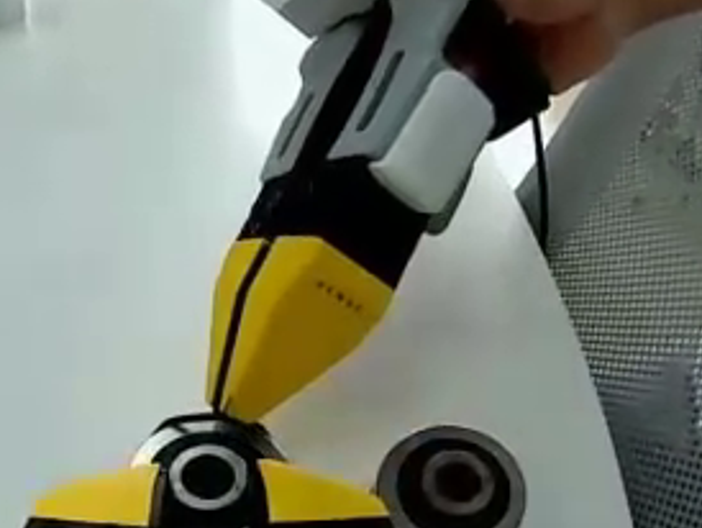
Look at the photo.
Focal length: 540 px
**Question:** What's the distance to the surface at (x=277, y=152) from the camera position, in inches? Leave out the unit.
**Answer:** 6.7

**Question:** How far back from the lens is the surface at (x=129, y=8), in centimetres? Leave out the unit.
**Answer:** 65.9

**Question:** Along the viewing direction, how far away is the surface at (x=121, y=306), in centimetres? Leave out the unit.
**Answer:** 19.5

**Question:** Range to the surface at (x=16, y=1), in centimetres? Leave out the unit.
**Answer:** 60.0

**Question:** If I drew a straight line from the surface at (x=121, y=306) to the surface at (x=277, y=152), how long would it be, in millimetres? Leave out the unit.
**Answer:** 87

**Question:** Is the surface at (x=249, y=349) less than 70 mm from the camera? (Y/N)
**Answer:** N

